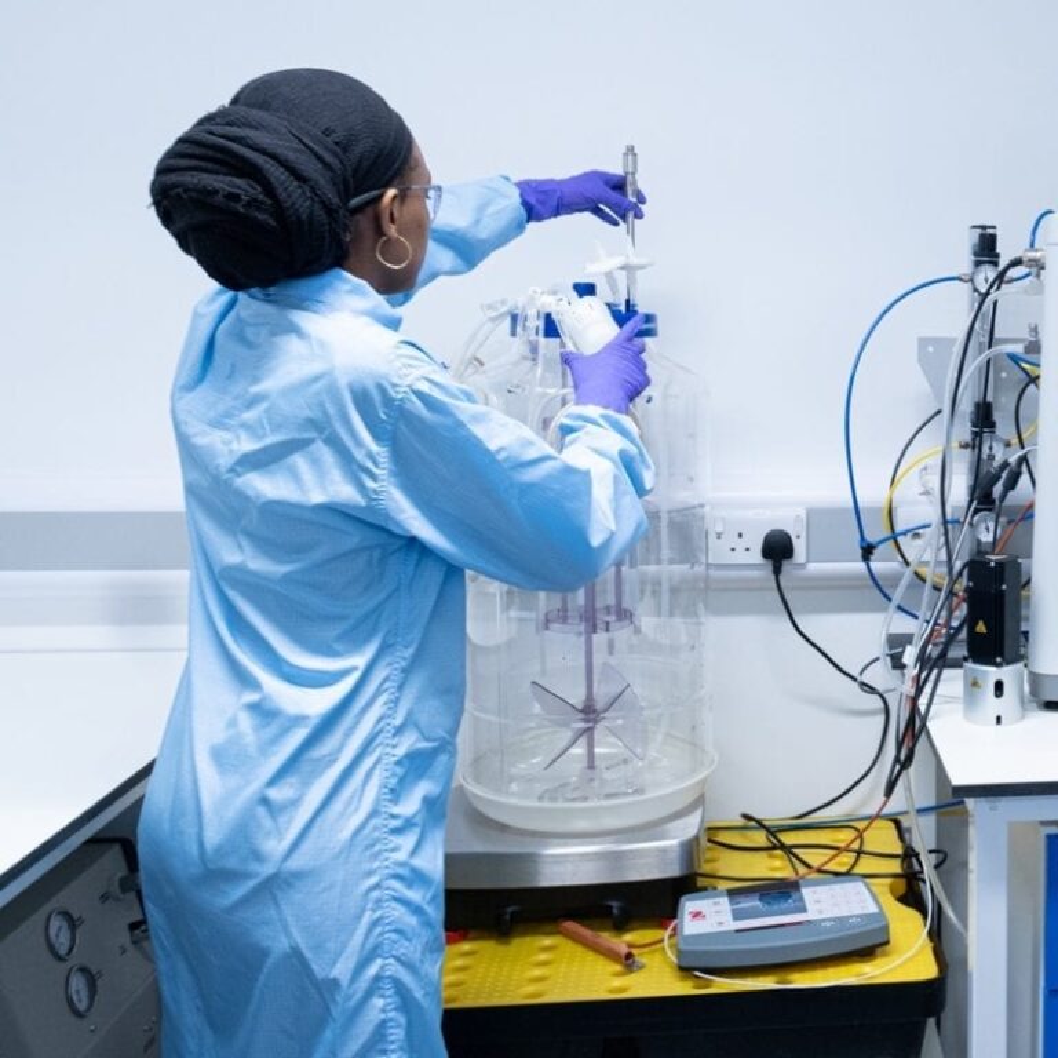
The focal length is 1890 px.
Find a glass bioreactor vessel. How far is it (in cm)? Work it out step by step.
Pixel: (601, 641)
Endpoints: (588, 831), (601, 261)
Span in pixels = √((601 − 588)² + (831 − 261)²) = 570 px
Actual span ≈ 82.2 cm
Distance = focal length × actual span ÷ span in pixels = 1890 × 82.2 ÷ 570 = 272.6 cm
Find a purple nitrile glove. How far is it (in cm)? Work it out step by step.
Pixel: (580, 197)
Endpoints: (518, 192), (645, 199)
Span in pixels = √((645 − 518)² + (199 − 192)²) = 127 px
Actual span ≈ 17.4 cm
Distance = focal length × actual span ÷ span in pixels = 1890 × 17.4 ÷ 127 = 258.9 cm
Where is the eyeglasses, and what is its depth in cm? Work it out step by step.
Pixel: (402, 189)
Endpoints: (346, 203), (440, 194)
Span in pixels = √((440 − 346)² + (203 − 194)²) = 94 px
Actual span ≈ 11.0 cm
Distance = focal length × actual span ÷ span in pixels = 1890 × 11.0 ÷ 94 = 221.2 cm
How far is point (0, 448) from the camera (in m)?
2.94
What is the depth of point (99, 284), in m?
2.89
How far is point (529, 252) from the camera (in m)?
2.82
